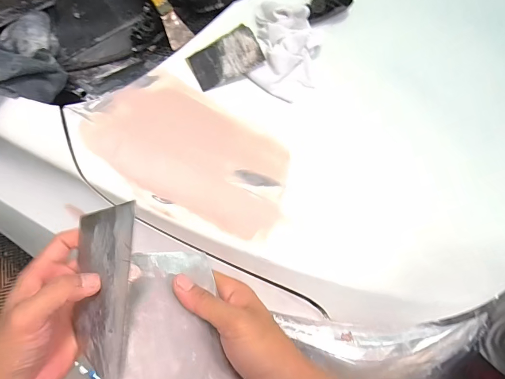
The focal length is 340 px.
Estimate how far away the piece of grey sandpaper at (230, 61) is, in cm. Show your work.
Edge pixels: (196, 79), (257, 41)
Actual span ~ 12.0 cm
Span in pixels = sqrt((257 - 196)**2 + (79 - 41)**2) = 72 px
Distance = focal length * actual span / span in pixels = 340 * 12.0 / 72 = 56.7 cm
